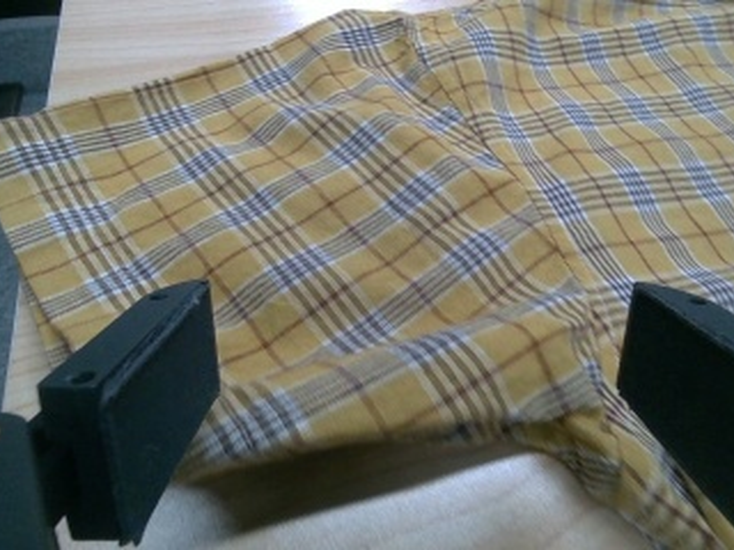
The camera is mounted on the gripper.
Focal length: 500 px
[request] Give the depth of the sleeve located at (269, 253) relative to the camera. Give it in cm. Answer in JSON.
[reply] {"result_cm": 17.0}
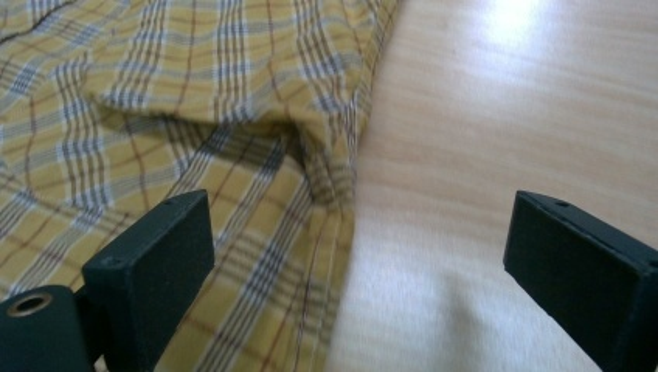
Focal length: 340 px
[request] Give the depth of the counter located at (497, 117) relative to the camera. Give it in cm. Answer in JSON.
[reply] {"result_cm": 15.9}
